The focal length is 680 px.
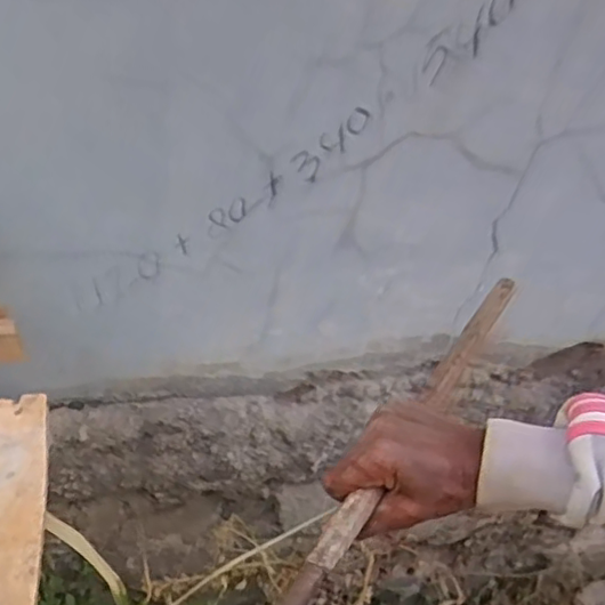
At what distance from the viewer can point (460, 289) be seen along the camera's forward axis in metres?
1.526

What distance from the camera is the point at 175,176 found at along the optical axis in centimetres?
114.3

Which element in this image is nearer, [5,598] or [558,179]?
[5,598]

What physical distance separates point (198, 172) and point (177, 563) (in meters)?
0.939

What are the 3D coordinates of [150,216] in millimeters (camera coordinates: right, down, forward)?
(-263, -142, 1171)

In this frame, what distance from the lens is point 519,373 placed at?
179.7 cm

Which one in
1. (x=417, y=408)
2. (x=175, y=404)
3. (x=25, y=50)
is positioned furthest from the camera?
(x=175, y=404)

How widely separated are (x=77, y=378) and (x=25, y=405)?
0.803 metres

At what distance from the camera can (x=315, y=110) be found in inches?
45.44

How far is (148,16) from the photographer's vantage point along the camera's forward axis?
0.984 m

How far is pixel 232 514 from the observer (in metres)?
1.508

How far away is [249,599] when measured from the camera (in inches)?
69.39

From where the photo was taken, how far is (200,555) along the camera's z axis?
160.0 centimetres

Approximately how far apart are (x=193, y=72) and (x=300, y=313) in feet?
1.750

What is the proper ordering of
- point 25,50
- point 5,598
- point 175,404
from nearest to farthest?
1. point 5,598
2. point 25,50
3. point 175,404

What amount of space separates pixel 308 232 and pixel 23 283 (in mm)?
517

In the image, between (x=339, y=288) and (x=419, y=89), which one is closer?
(x=419, y=89)

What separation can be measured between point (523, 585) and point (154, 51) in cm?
187.8

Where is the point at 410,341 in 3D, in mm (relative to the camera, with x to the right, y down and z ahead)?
(224, 97, 1569)

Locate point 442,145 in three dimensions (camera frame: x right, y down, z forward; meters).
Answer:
(0.221, -0.251, 1.305)

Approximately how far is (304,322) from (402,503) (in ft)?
3.139

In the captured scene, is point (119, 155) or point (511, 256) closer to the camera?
point (119, 155)

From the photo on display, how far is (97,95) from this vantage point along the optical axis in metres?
1.030
